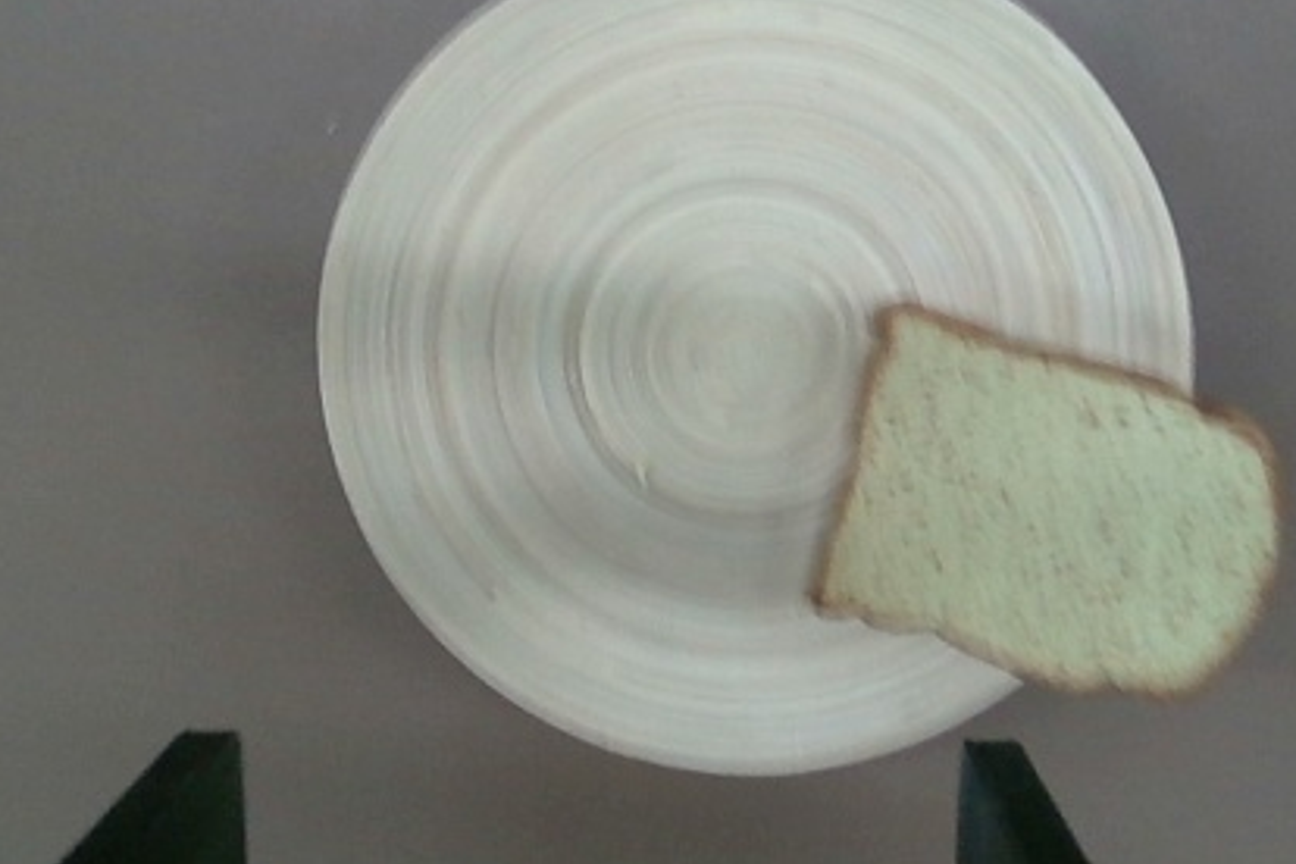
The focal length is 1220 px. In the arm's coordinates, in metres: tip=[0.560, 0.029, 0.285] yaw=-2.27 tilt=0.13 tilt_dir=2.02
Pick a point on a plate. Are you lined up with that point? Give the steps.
Plate: pixel (615, 327)
Going straight down, the gripper lands at: (694, 316)
Error right in the image ≈ -0.029 m
Error up in the image ≈ -0.003 m
Image right, in the arm's axes = (cos(yaw), sin(yaw)) = (cos(-2.27), sin(-2.27)) = (-0.644, -0.765)
Image up, in the arm's axes = (-sin(yaw), cos(yaw)) = (0.765, -0.644)
Move = error right × image right + error up × image up = -0.029 × (-0.644, -0.765) + (-0.003) × (0.765, -0.644) = (0.016, 0.024) m
New position = tip + move = (0.560, 0.029) + (0.016, 0.024) = (0.576, 0.053) m
Distance to move = √(0.016² + 0.024²) = 0.029 m
Lined up (within 0.02 m)? 0.029 ≥ 0.02, so no
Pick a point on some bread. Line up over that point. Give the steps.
Bread: pixel (1050, 543)
Going straight down, the gripper lands at: (694, 316)
Error right in the image ≈ 0.121 m
Error up in the image ≈ -0.069 m
Image right, in the arm's axes = (cos(yaw), sin(yaw)) = (cos(-2.27), sin(-2.27)) = (-0.644, -0.765)
Image up, in the arm's axes = (-sin(yaw), cos(yaw)) = (0.765, -0.644)
Move = error right × image right + error up × image up = 0.121 × (-0.644, -0.765) + (-0.069) × (0.765, -0.644) = (-0.131, -0.048) m
New position = tip + move = (0.560, 0.029) + (-0.131, -0.048) = (0.429, -0.019) m
Distance to move = √((-0.131)² + (-0.048)²) = 0.140 m
Lined up to begin with (within 0.02 m)? 0.140 ≥ 0.02, so no
